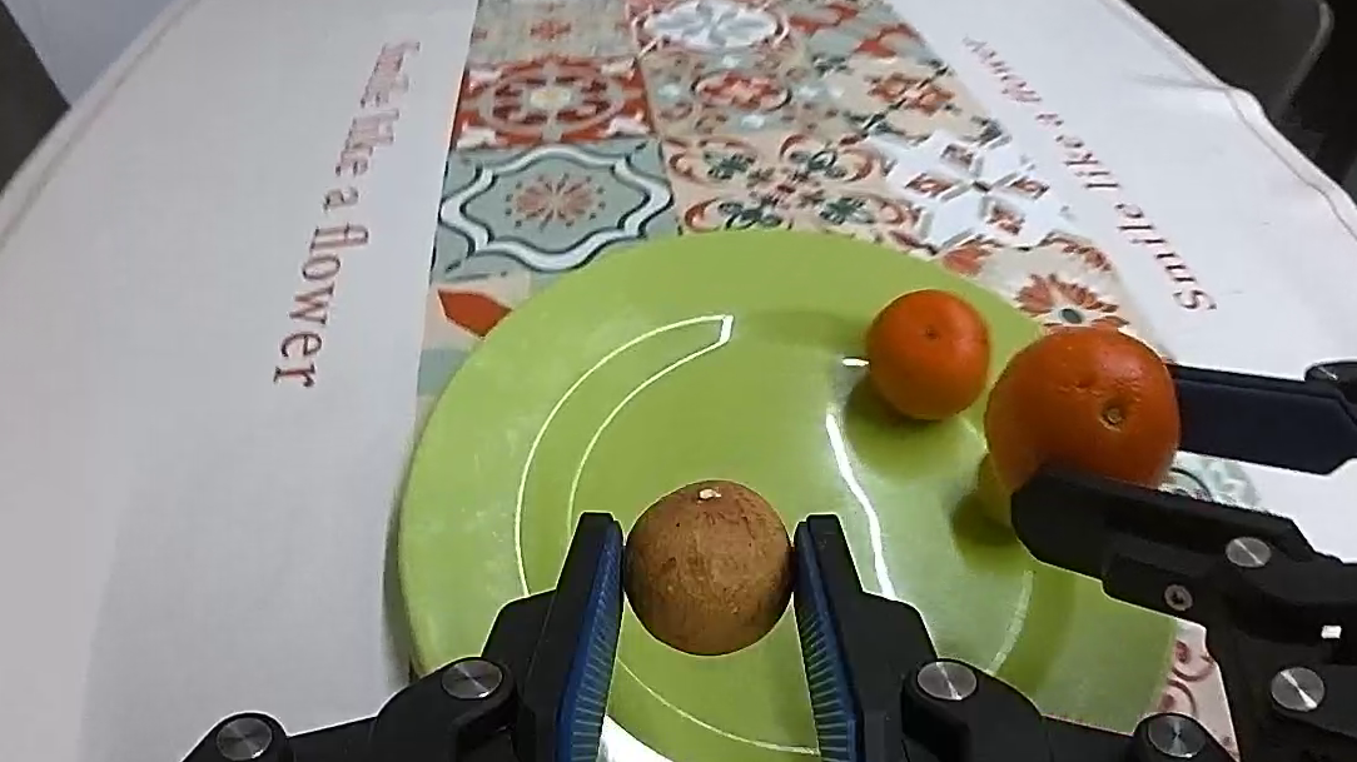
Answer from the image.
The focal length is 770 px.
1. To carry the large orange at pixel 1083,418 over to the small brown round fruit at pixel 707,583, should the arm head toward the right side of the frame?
no
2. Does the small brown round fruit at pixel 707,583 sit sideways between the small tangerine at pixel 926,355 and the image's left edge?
yes
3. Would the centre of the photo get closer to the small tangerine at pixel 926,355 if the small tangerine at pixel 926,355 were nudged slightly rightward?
no
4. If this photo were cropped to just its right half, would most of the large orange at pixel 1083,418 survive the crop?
yes
